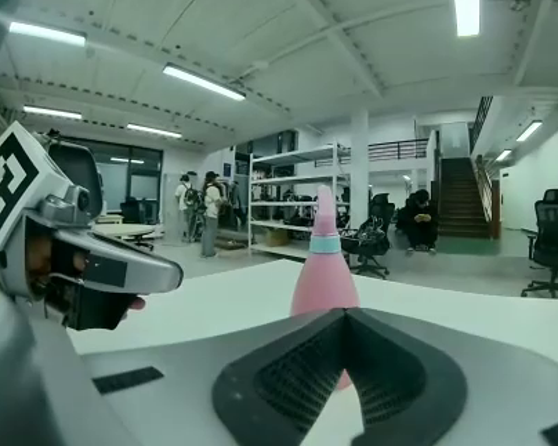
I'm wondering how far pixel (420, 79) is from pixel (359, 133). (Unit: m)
approx. 1.22 m
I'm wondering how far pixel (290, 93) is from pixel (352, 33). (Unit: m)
approx. 1.56 m
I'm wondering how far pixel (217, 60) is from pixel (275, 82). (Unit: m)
approx. 0.90 m
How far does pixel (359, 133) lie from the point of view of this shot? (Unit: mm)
approx. 2891 mm
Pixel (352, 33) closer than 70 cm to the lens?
no
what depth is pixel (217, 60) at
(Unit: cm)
approx. 238 cm
